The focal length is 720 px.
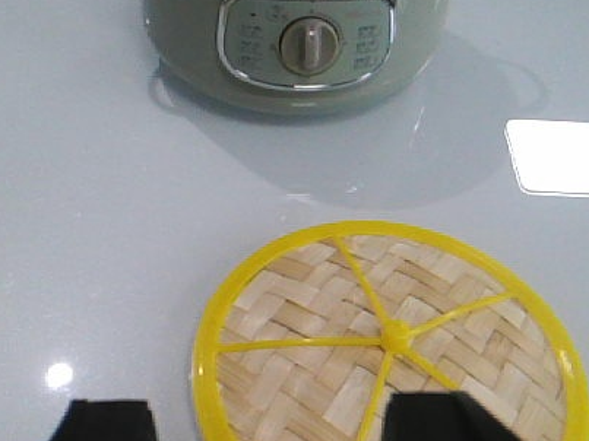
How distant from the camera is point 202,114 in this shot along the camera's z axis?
0.58 metres

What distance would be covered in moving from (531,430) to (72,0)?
544 mm

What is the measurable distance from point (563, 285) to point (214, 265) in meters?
0.23

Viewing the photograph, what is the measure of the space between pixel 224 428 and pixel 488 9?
20.12 inches

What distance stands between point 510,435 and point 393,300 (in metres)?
0.33

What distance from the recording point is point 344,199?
0.53 metres

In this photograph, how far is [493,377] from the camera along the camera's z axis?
397 mm

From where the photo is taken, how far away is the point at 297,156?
1.815 ft

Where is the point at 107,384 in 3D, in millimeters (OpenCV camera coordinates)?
(-109, 96, 411)

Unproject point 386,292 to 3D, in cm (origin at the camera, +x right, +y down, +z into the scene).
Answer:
(5.4, 4.3, 42.8)

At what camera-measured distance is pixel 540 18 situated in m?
0.70

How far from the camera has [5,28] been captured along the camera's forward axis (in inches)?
25.19

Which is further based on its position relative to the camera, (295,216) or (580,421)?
(295,216)

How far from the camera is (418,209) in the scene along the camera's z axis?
1.726ft

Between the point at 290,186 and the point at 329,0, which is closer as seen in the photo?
the point at 329,0

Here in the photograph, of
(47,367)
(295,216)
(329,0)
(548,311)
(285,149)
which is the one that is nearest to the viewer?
(47,367)

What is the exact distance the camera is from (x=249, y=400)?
15.00 inches

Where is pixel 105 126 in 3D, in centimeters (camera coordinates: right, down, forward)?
(-14.8, -7.4, 56.1)

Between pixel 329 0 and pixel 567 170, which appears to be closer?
pixel 329 0

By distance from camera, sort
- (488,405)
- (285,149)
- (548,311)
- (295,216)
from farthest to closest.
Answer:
(285,149) → (295,216) → (548,311) → (488,405)

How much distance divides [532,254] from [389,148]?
5.33 inches

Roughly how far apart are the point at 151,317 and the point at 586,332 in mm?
274

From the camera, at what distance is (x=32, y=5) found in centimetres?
66.7
